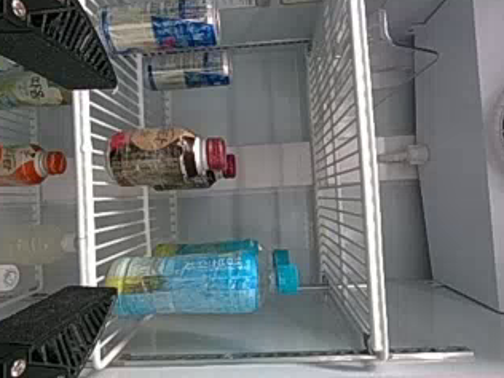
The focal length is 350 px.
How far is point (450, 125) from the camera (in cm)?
53.3
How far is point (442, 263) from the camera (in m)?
0.59
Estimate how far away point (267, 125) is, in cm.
68.6
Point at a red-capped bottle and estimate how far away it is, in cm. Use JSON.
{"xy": [26, 165], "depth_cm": 52.8}
